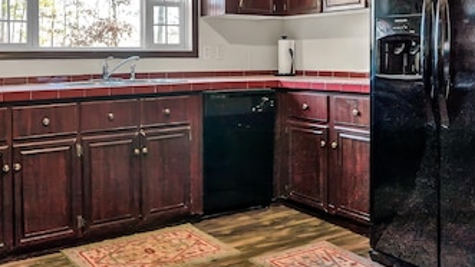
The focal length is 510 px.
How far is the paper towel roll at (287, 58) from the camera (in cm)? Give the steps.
Opposite edges: (286, 37), (286, 75)
Actual size ≈ 32.2 cm
Size in the image = 75 - 37 = 38 px
Distance = focal length · actual size / size in the image = 510 · 32.2 / 38 = 432.2 cm
